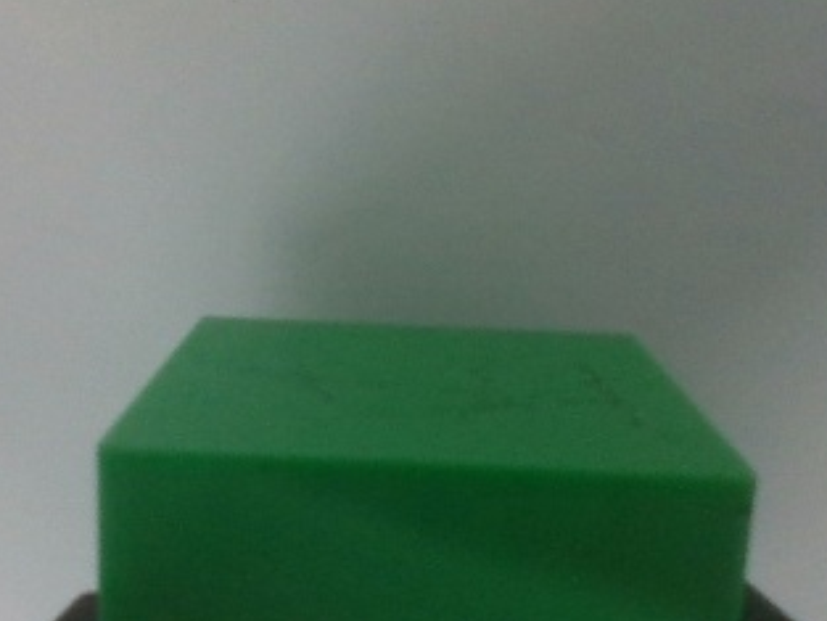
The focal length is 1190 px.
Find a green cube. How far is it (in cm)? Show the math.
Location: (426, 513)
Edges: (101, 584), (741, 584)
Size in the image = 741 - 101 = 640 px
Actual size ≈ 5.2 cm
Distance from the camera = focal length × actual size / size in the image = 1190 × 5.2 / 640 = 9.7 cm
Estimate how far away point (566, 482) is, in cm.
9.7
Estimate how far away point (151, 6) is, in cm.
14.3
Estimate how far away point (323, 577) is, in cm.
9.7
